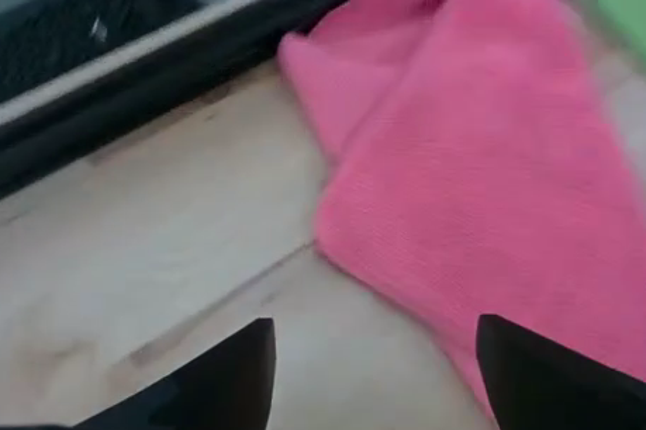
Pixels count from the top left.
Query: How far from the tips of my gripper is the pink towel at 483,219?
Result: Approximately 121 mm.
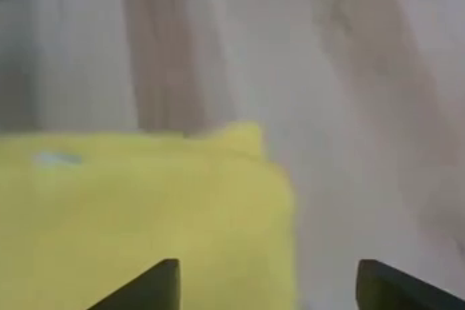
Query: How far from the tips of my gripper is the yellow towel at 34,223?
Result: Approximately 88 mm.
